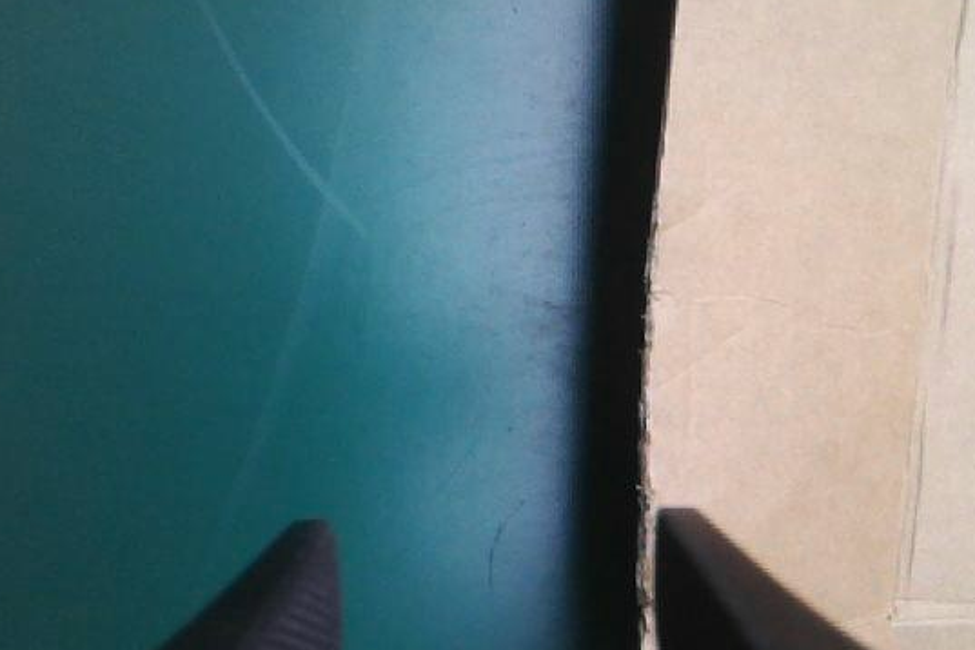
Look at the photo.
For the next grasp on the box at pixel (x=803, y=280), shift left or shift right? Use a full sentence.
Compared with the jaws, the box at pixel (x=803, y=280) is off to the right.
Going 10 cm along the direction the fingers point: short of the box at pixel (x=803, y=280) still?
Yes.
